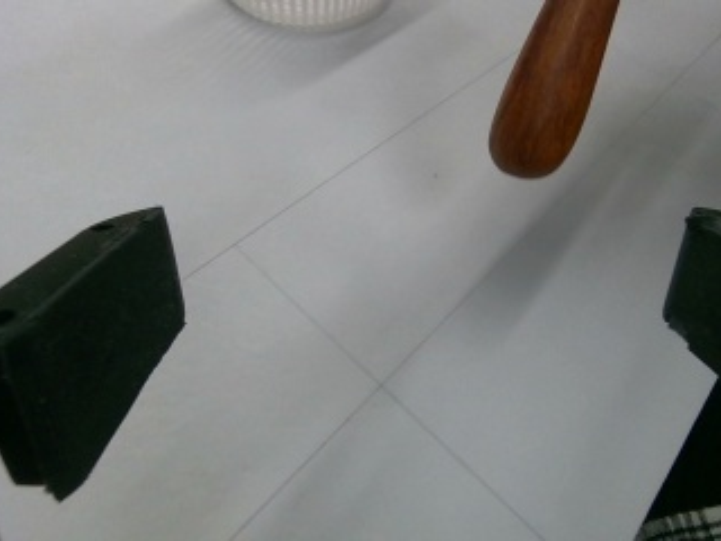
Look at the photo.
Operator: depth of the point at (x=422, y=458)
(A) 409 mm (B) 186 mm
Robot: B
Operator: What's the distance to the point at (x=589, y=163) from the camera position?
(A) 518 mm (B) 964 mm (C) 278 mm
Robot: C
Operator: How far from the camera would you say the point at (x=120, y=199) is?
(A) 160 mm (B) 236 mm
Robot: B
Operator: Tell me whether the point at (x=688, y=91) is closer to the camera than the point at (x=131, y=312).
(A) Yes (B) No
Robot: B
